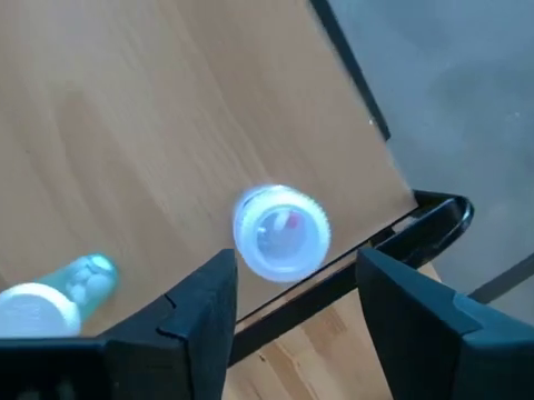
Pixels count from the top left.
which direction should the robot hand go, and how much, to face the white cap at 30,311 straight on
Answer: Move 86mm to the left and 18mm down.
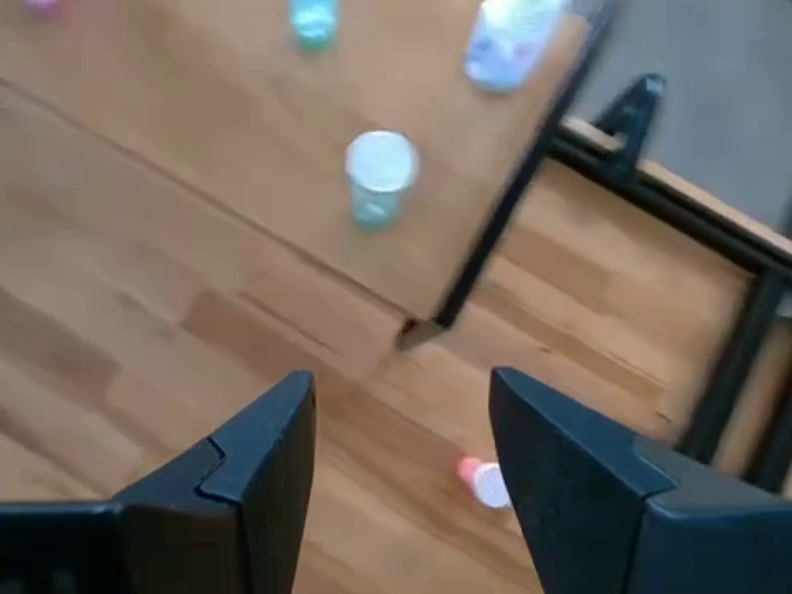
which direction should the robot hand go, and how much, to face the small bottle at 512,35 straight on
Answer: Move 59mm to the right and 83mm up.
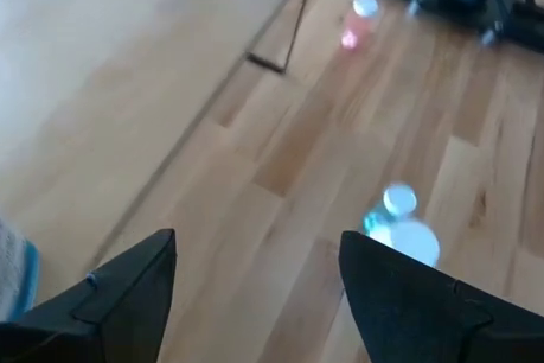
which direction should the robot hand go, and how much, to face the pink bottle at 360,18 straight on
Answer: Move 144mm to the right and 84mm up.
